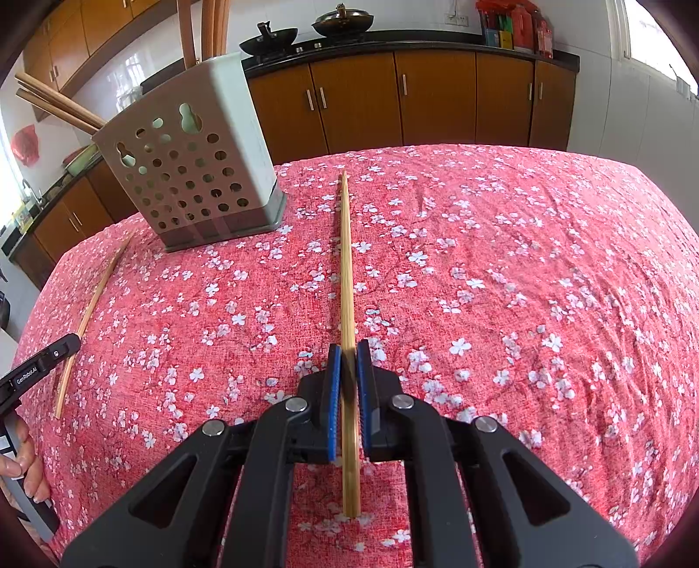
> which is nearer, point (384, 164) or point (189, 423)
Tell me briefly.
Point (189, 423) is the nearer one.
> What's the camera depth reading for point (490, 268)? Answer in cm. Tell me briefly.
Maybe 15.6 cm.
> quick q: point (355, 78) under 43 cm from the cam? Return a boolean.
false
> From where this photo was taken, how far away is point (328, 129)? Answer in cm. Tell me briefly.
It's roughly 116.6 cm from the lens.
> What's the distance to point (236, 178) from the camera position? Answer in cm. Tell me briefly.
Its depth is about 17.7 cm.
